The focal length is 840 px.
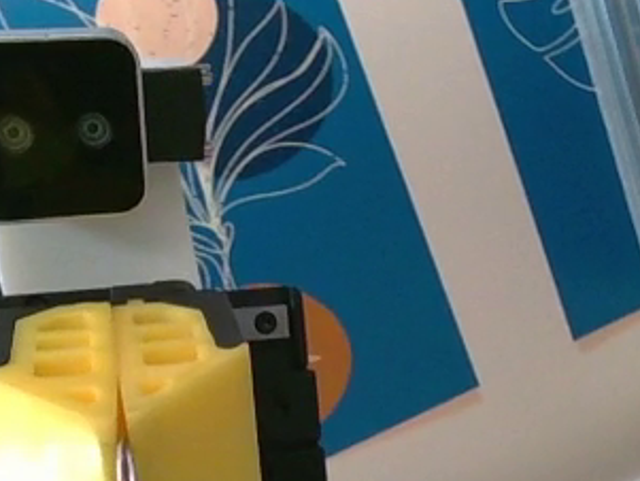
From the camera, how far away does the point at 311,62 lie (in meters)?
0.765

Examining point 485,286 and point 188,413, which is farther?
point 485,286

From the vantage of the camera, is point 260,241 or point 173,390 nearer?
point 173,390

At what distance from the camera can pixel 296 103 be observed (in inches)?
30.11

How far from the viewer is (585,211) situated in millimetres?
841

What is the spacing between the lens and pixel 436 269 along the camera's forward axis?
81.0cm

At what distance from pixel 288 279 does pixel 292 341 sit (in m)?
0.558

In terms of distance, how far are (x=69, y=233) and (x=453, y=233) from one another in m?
0.636

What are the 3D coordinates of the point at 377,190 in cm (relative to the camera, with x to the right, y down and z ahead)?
(5.2, -4.4, 78.9)

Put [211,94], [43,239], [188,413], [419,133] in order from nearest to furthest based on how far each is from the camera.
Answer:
[188,413] → [43,239] → [211,94] → [419,133]

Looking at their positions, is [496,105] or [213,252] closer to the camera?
[213,252]

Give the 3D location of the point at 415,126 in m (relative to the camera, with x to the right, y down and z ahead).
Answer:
(0.087, -0.103, 0.793)

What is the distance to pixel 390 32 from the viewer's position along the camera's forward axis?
779mm

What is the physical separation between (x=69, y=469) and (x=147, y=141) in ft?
0.317

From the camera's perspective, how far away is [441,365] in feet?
2.689

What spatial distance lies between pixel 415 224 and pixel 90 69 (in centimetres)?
62.6

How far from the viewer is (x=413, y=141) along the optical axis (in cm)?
79.4

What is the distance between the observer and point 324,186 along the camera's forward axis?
0.777 meters

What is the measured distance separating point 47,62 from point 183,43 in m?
0.564

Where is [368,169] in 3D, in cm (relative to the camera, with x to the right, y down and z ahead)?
(4.4, -6.4, 78.6)

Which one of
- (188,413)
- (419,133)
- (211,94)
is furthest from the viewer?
(419,133)

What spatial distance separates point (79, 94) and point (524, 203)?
0.680 metres

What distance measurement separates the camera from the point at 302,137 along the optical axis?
768mm
